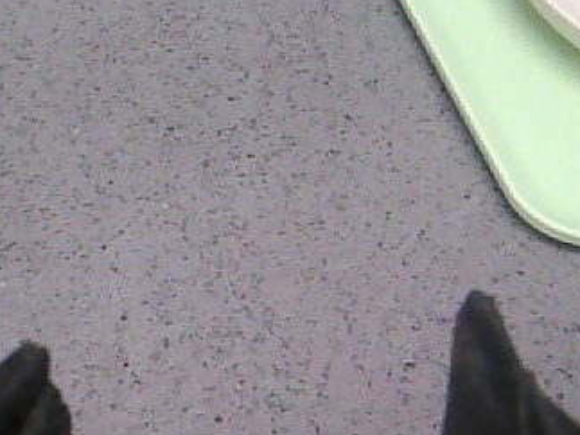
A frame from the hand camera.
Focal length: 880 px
The picture puts point (x=437, y=279) at a depth of 34.4 centimetres.
Of point (x=566, y=369) and point (x=123, y=72), the one farther from the camera is point (x=123, y=72).
Seen from the camera, point (x=354, y=53) lies at a depth of 41.3 centimetres.
The depth of point (x=191, y=205) is 36.1 centimetres.
Seen from the camera, point (x=500, y=218) lies at a depth of 36.2 centimetres.
